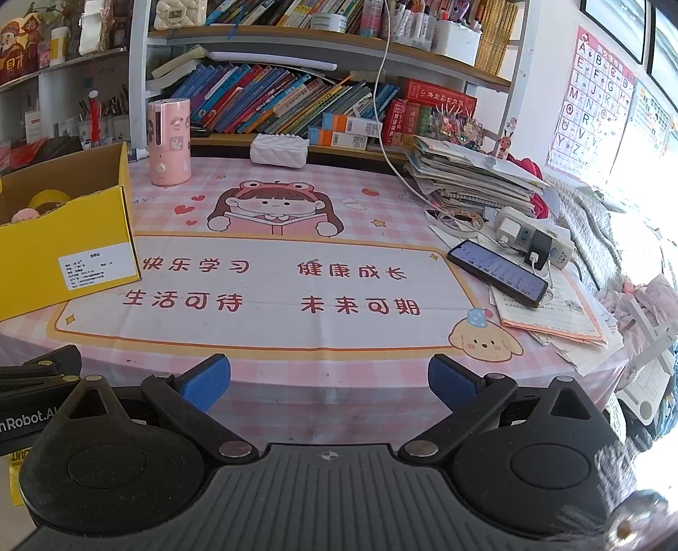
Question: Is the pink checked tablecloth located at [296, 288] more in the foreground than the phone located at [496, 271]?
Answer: yes

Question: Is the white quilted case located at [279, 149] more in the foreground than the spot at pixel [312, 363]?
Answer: no

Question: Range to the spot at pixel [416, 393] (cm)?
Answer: approximately 26.7 cm

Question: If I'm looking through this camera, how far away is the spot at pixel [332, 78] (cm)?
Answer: approximately 68.0 cm

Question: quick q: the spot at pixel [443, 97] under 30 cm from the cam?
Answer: no

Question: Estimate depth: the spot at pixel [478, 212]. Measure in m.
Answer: approximately 0.590 m

